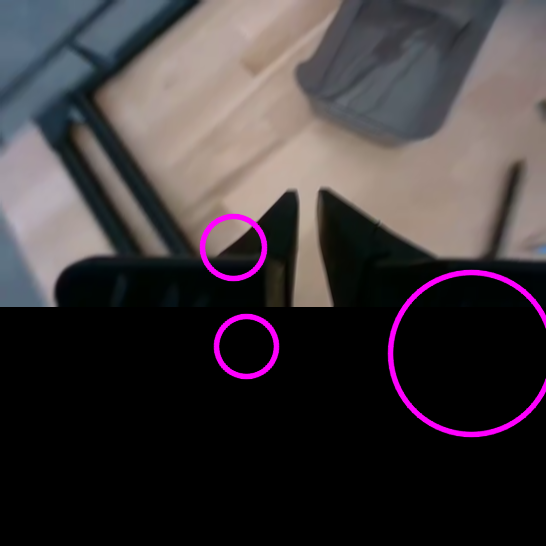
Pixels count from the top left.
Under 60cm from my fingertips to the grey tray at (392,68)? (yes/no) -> Yes
